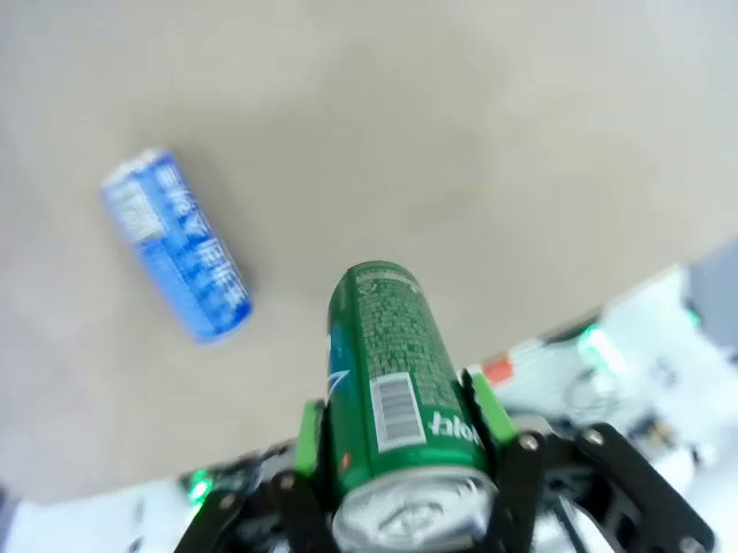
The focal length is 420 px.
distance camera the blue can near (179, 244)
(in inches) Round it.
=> That's 9 in.
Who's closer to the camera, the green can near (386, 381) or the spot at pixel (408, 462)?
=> The spot at pixel (408, 462).
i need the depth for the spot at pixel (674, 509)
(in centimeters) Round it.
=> It's roughly 7 cm from the lens.
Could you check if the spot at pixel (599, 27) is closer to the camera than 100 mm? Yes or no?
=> No.
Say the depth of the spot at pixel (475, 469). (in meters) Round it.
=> It's roughly 0.10 m from the lens.
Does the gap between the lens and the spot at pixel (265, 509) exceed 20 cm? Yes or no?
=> No.
